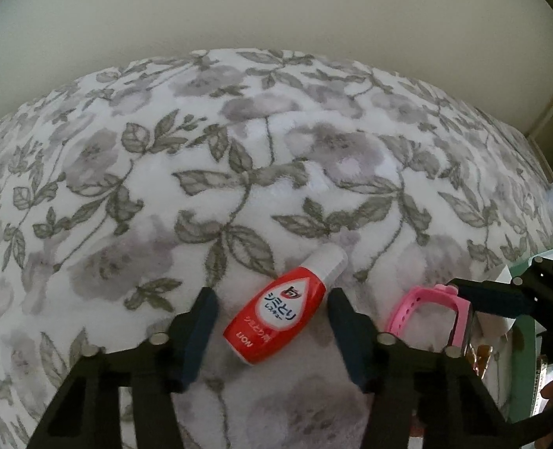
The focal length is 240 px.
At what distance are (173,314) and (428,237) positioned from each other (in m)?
0.18

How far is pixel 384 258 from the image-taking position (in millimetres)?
142

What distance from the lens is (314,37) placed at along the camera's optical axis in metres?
0.27

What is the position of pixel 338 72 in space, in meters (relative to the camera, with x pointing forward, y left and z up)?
(0.244, -0.076, 0.185)

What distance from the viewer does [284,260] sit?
0.14 metres

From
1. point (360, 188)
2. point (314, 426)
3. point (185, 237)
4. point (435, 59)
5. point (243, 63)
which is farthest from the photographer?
point (435, 59)

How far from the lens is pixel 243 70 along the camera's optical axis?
0.23m

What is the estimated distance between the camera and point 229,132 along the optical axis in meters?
0.18

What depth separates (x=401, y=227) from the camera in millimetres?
154

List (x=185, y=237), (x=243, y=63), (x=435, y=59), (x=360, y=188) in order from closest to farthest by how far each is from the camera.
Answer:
(x=185, y=237) < (x=360, y=188) < (x=243, y=63) < (x=435, y=59)

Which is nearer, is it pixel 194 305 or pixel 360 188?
pixel 194 305

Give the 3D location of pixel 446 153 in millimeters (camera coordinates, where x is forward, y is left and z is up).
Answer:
(178, -160, 68)

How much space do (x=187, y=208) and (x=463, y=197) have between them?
0.23 meters

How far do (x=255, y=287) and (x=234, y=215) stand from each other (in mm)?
45

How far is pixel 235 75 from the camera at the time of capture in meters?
0.22

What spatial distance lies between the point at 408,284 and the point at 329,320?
0.214ft

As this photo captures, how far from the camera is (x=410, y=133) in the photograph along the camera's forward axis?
0.20 metres

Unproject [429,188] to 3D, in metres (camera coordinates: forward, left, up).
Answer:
(0.174, -0.130, 0.032)

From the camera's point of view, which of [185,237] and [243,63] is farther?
[243,63]

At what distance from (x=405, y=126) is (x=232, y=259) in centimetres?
21.3

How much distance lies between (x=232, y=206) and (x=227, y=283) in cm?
4.7

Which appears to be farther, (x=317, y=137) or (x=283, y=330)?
(x=317, y=137)

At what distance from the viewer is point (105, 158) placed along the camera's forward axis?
0.16m
